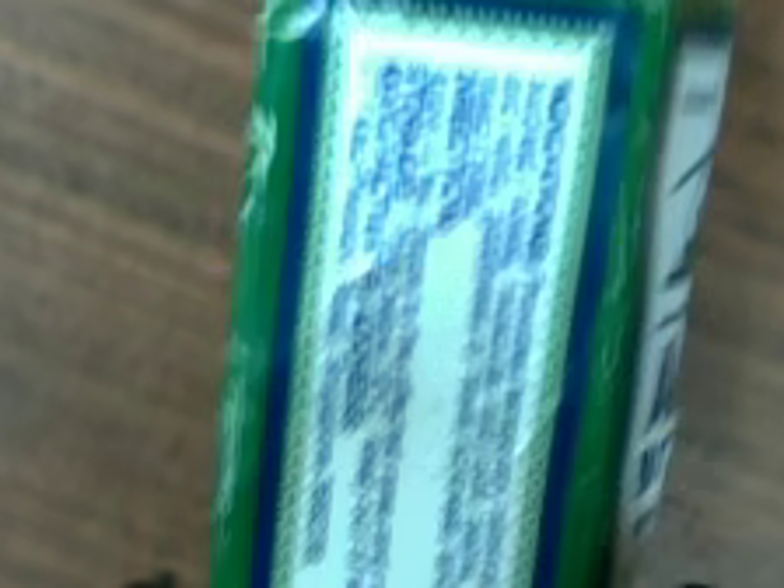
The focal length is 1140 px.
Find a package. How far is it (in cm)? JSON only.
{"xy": [491, 71], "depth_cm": 6.9}
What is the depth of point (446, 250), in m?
0.07
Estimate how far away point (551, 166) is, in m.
0.07
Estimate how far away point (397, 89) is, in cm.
6.9
